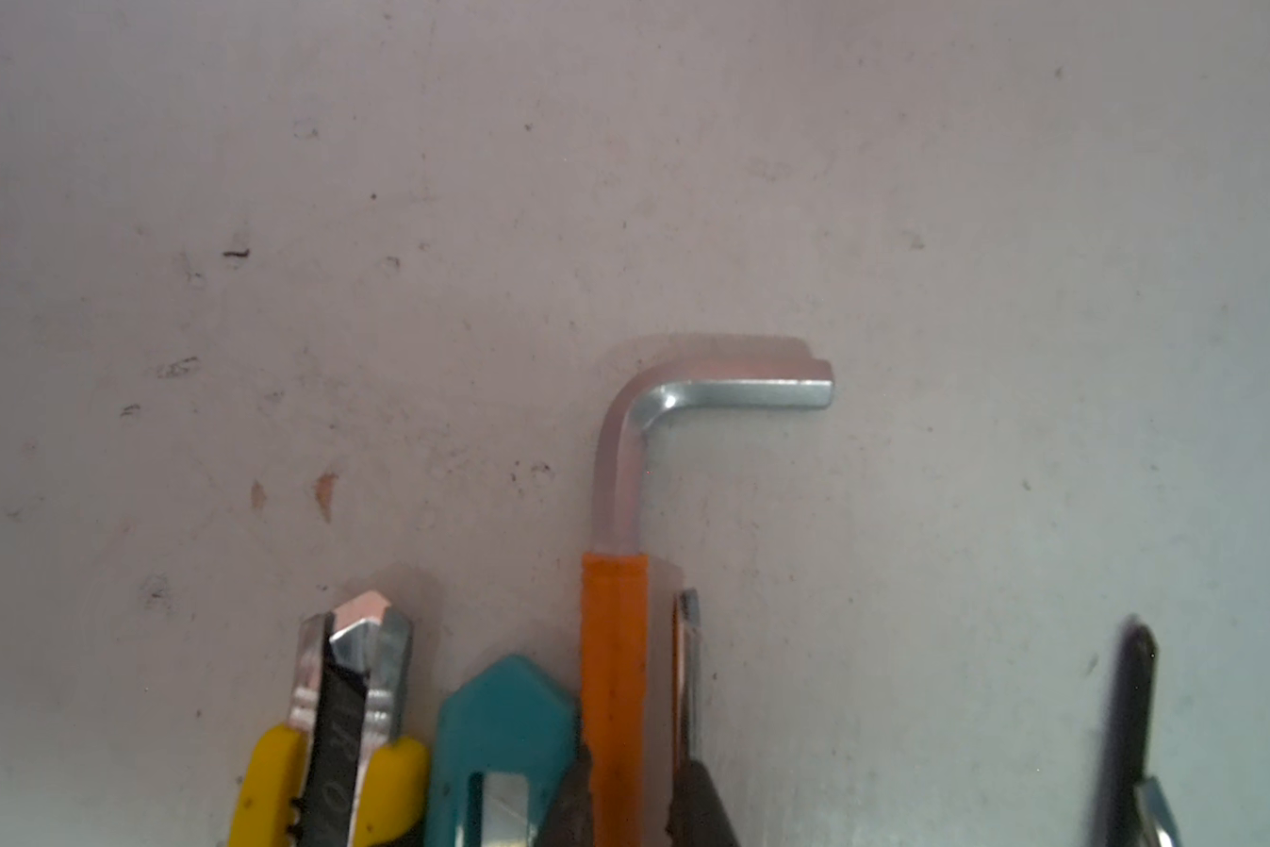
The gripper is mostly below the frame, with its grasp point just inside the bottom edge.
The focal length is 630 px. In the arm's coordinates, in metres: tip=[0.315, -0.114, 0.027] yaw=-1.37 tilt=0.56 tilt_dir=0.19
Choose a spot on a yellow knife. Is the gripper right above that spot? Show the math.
Yellow knife: at (343, 774)
Going straight down, the gripper lands at: (618, 781)
Gap right in the picture ≈ -0.047 m
Gap up in the picture ≈ 0.000 m
Picture right, in the arm's axes = (cos(yaw), sin(yaw)) = (cos(-1.37), sin(-1.37)) = (0.199, -0.980)
Picture up, in the arm's axes = (-sin(yaw), cos(yaw)) = (0.980, 0.199)
Move = gap right · picture right + gap up · picture up = -0.047 · (0.199, -0.980) + 0.000 · (0.980, 0.199) = (-0.009, 0.046) m
Target = tip + move = (0.315, -0.114) + (-0.009, 0.046) = (0.306, -0.068) m
Length of the move = √((-0.009)² + 0.046²) = 0.047 m
Lined up (within 0.02 m)? 0.047 ≥ 0.02, so no
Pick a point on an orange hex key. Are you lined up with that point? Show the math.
Orange hex key: at (612, 638)
Going straight down, the gripper lands at: (618, 781)
Gap right in the picture ≈ -0.002 m
Gap up in the picture ≈ 0.022 m
Picture right, in the arm's axes = (cos(yaw), sin(yaw)) = (cos(-1.37), sin(-1.37)) = (0.199, -0.980)
Picture up, in the arm's axes = (-sin(yaw), cos(yaw)) = (0.980, 0.199)
Move = gap right · picture right + gap up · picture up = -0.002 · (0.199, -0.980) + 0.022 · (0.980, 0.199) = (0.021, 0.006) m
Target = tip + move = (0.315, -0.114) + (0.021, 0.006) = (0.336, -0.108) m
Length of the move = √(0.021² + 0.006²) = 0.022 m
Lined up (within 0.02 m)? 0.022 ≥ 0.02, so no
